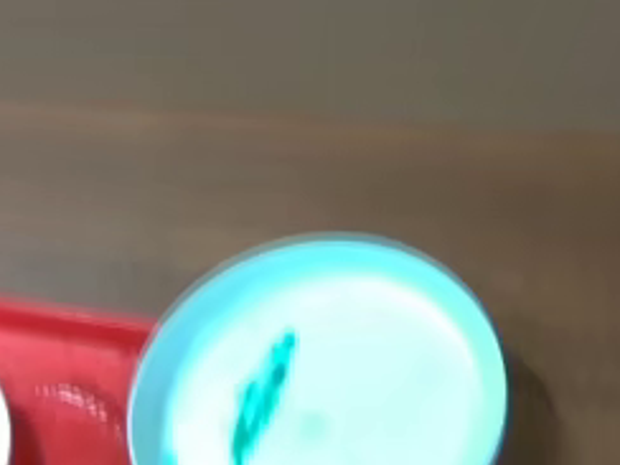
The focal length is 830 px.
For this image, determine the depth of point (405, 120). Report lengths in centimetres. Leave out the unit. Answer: 61.9
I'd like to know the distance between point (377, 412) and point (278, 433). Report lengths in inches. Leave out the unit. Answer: 1.9
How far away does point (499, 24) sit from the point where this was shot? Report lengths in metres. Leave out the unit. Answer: 0.547
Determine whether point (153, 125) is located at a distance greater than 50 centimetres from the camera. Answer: Yes
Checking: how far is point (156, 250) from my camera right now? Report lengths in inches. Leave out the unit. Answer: 21.5
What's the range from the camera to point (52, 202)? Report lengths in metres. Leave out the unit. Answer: 0.604
